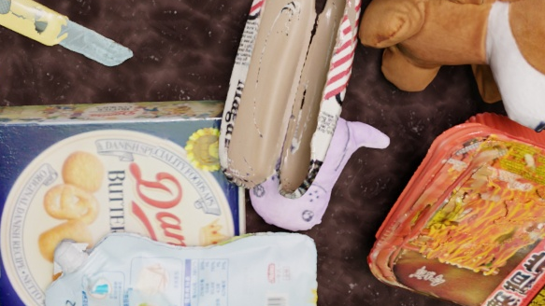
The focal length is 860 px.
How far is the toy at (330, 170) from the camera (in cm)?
63.9
